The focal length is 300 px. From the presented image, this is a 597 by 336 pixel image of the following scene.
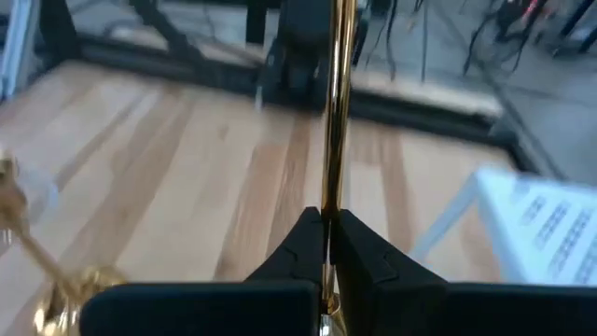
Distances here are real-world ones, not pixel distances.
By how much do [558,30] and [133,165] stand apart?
4920 mm

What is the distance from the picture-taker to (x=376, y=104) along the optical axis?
50.7cm

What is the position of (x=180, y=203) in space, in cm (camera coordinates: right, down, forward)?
(-13.0, 3.7, 32.7)

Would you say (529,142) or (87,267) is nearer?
(87,267)

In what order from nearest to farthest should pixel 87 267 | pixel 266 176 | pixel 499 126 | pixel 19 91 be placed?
pixel 87 267 < pixel 266 176 < pixel 19 91 < pixel 499 126

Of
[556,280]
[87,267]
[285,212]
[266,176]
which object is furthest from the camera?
[266,176]

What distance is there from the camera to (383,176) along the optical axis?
0.411 m

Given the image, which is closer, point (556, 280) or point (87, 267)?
point (556, 280)

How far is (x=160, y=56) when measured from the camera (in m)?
0.497

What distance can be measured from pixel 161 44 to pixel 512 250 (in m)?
0.566

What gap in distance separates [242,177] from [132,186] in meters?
0.120

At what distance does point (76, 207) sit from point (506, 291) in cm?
36.7

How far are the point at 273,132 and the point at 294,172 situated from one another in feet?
0.270

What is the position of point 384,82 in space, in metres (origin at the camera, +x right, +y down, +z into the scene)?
(0.156, -0.162, 0.563)

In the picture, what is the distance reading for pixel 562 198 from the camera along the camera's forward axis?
0.192 m

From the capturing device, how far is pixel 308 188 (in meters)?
0.374

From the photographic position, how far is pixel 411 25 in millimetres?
3442

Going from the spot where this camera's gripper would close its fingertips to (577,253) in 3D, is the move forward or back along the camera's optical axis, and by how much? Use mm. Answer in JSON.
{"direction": "forward", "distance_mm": 54}

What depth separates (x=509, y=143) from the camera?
1.629 feet

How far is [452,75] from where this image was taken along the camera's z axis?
2680mm

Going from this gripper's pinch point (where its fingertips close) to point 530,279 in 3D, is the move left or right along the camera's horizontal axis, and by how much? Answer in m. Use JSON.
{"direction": "right", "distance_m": 0.101}

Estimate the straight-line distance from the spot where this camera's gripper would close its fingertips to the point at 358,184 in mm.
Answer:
291

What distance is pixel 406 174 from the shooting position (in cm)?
42.3

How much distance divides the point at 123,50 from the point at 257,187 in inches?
13.70

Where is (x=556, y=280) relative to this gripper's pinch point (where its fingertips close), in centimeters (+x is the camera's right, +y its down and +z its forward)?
(11.5, 3.6, 3.9)

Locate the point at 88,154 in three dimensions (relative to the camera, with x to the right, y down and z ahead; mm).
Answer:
(-250, -18, 353)

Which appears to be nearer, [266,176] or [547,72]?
[266,176]
